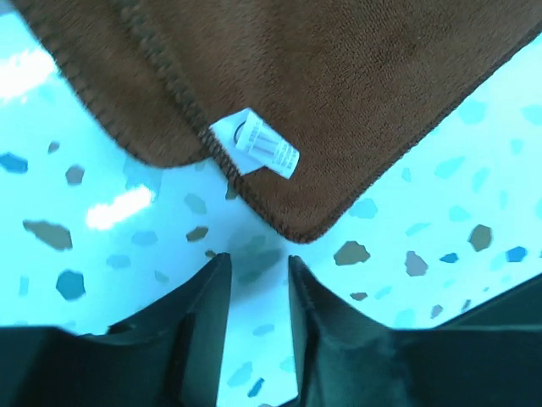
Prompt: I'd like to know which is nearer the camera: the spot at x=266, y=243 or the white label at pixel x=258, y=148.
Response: the white label at pixel x=258, y=148

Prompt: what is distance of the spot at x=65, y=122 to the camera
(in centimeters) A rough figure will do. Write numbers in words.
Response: twelve centimetres

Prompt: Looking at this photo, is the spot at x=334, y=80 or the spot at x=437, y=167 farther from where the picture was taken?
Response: the spot at x=437, y=167

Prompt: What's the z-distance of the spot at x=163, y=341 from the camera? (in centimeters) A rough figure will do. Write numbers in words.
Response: six centimetres

